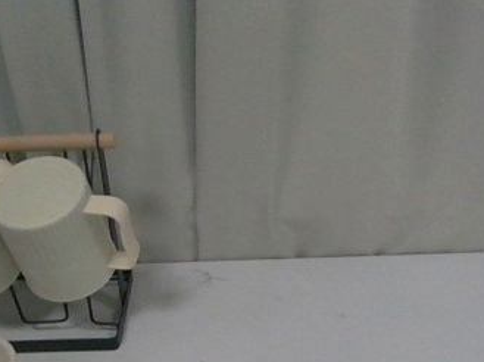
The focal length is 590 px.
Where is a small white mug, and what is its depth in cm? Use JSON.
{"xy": [46, 212], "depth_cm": 42.5}
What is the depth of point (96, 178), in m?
0.535
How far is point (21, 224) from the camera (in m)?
0.421
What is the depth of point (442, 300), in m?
0.582
